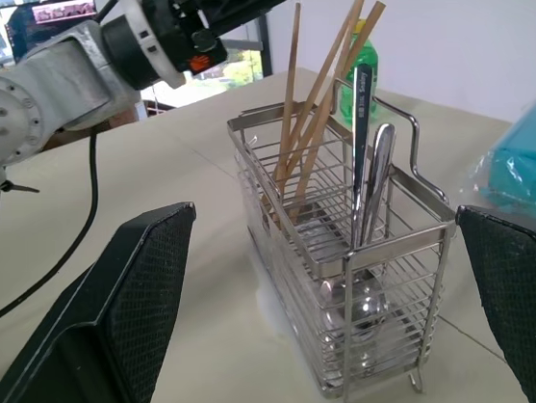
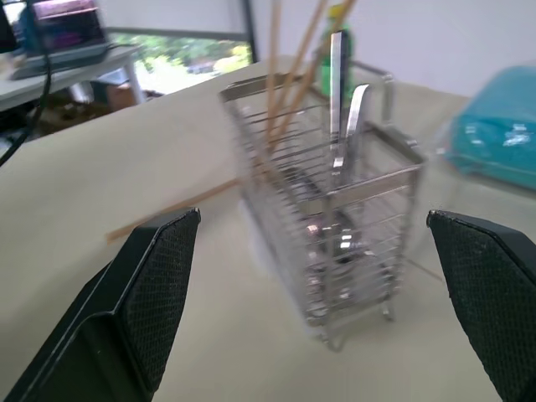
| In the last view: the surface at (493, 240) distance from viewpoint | 7.3 centimetres. |
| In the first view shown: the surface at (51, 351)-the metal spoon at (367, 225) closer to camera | The surface at (51, 351). |
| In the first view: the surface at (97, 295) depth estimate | 6.1 centimetres. |
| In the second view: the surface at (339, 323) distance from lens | 26.6 centimetres. |
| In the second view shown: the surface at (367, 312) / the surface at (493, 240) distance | 21.8 centimetres. |
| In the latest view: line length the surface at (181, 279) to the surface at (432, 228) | 7.6 centimetres. |
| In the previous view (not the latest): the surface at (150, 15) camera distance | 21.3 centimetres. |
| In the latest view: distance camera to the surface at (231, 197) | 42.8 centimetres. |
